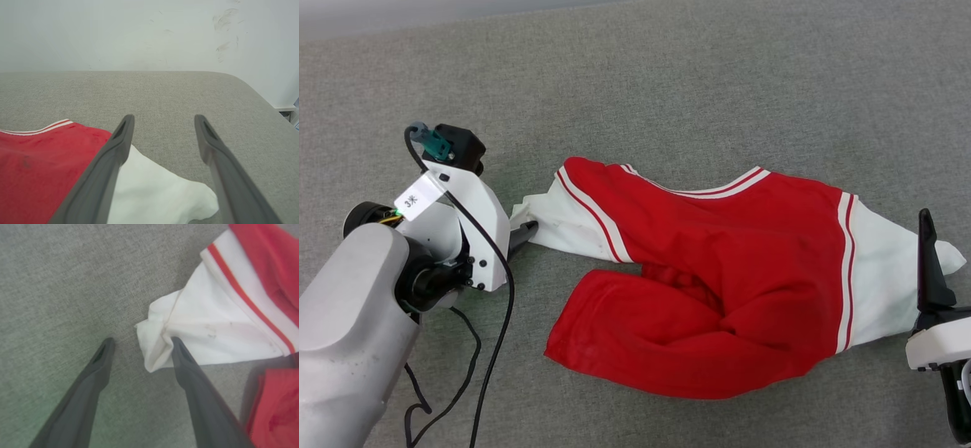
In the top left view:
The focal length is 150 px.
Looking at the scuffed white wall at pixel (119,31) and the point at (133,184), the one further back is the scuffed white wall at pixel (119,31).
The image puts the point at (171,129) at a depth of 22.6 centimetres.
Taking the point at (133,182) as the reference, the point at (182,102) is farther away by 11.4 centimetres.
